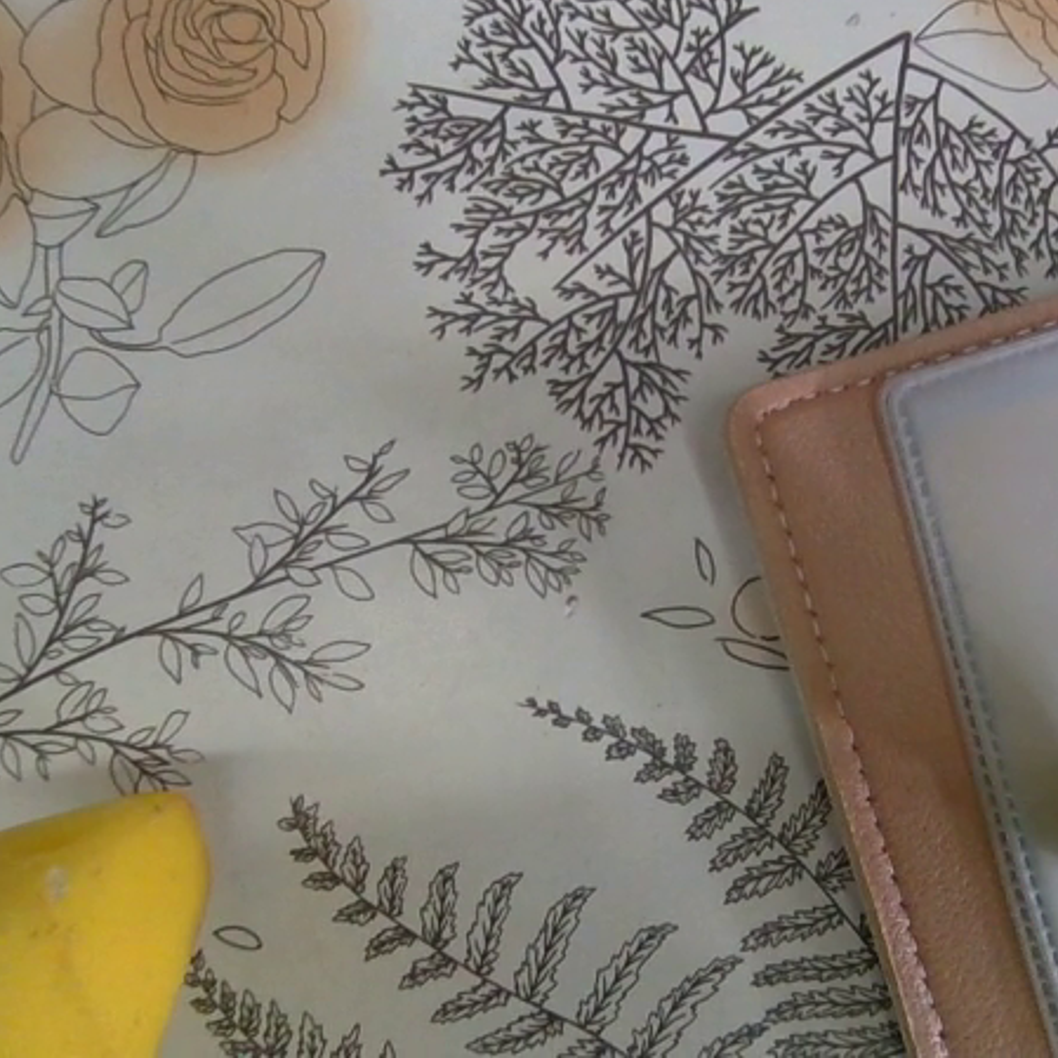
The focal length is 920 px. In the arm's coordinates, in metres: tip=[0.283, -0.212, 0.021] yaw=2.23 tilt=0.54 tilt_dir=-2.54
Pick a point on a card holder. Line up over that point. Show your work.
Card holder: pixel (823, 632)
Where the gripper would land: (656, 811)
Offset right in the picture ≈ 0.019 m
Offset up in the picture ≈ 0.020 m
Picture right, in the arm's axes = (cos(yaw), sin(yaw)) = (cos(2.23), sin(2.23)) = (-0.612, 0.790)
Picture up, in the arm's axes = (-sin(yaw), cos(yaw)) = (-0.790, -0.612)
Move = offset right × picture right + offset up × picture up = 0.019 × (-0.612, 0.790) + 0.020 × (-0.790, -0.612) = (-0.027, 0.003) m
Target = tip + move = (0.283, -0.212) + (-0.027, 0.003) = (0.256, -0.209) m
Length of the move = √((-0.027)² + 0.003²) = 0.027 m
Lined up already (within 0.02 m)? 0.027 ≥ 0.02, so no
